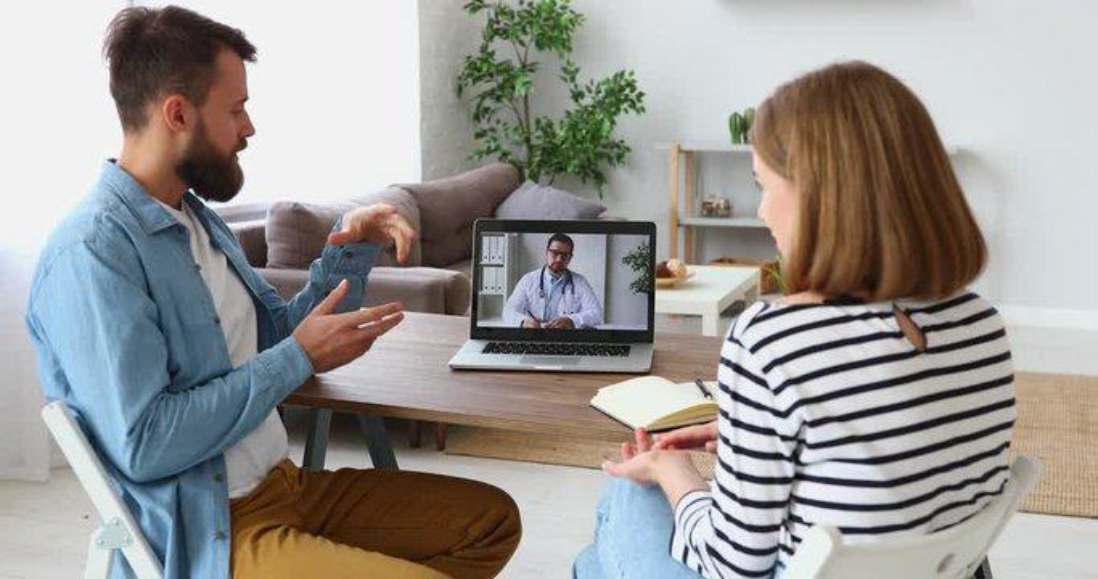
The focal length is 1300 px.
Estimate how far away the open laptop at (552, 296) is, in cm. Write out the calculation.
Endpoints: (470, 296), (655, 296)
Actual size ≈ 33.8 cm
Size in the image = 655 - 470 = 185 px
Depth = focal length · actual size / size in the image = 1300 · 33.8 / 185 = 237.5 cm
